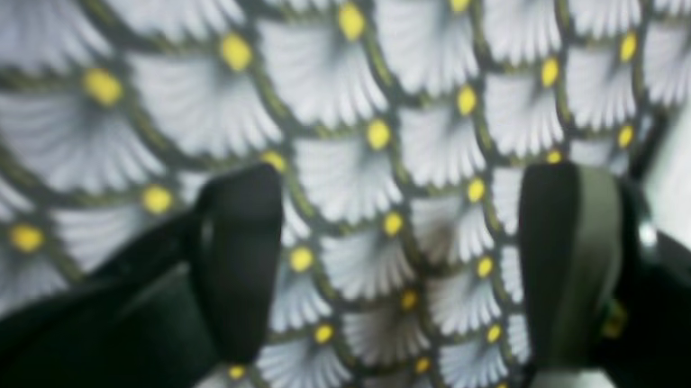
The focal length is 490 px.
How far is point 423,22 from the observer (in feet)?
0.408

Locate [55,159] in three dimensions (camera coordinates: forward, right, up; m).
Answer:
(0.117, -0.063, 0.007)

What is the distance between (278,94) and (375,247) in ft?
0.167

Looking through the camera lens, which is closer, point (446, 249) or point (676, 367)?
point (676, 367)

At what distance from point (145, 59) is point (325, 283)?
7.2cm

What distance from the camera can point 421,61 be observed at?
128 mm

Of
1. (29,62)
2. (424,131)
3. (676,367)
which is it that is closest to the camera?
(676,367)

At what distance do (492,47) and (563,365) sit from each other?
0.085 meters

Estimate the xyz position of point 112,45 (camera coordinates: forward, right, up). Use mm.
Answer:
(112, -49, 31)

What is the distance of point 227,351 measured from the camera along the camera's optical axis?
0.296 feet

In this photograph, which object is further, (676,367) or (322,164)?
(322,164)

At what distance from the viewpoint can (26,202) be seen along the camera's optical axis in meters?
0.119

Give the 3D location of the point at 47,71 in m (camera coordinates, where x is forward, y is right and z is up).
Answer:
(0.111, -0.061, 0.025)

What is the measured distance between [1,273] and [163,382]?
67 mm

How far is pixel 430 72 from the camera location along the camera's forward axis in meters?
0.129

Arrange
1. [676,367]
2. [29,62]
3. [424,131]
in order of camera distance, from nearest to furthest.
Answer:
[676,367] < [29,62] < [424,131]

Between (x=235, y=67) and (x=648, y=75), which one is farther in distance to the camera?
(x=648, y=75)

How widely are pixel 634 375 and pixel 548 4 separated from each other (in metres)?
0.100

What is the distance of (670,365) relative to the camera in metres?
0.067

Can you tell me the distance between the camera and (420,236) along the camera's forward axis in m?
0.146

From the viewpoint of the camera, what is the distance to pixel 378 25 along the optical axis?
123mm

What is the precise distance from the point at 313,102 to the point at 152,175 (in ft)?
0.137

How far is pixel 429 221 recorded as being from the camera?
145mm
